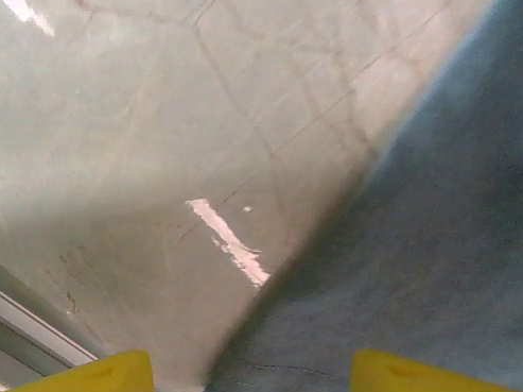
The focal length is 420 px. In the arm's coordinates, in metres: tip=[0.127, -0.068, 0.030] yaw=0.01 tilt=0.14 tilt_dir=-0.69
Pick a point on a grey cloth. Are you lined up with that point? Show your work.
Grey cloth: at (455, 266)
Spot straight below the gripper: (242, 311)
Gap right in the picture ≈ 0.054 m
Gap up in the picture ≈ 0.012 m
Picture right, in the arm's axes = (cos(yaw), sin(yaw)) = (cos(0.01), sin(0.01)) = (1.000, 0.010)
Picture up, in the arm's axes = (-sin(yaw), cos(yaw)) = (-0.010, 1.000)
Move = gap right × picture right + gap up × picture up = 0.054 × (1.000, 0.010) + 0.012 × (-0.010, 1.000) = (0.054, 0.013) m
Target = tip + move = (0.127, -0.068) + (0.054, 0.013) = (0.181, -0.055) m
Distance to move = √(0.054² + 0.013²) = 0.056 m
Lined up (within 0.02 m)? 0.056 ≥ 0.02, so no
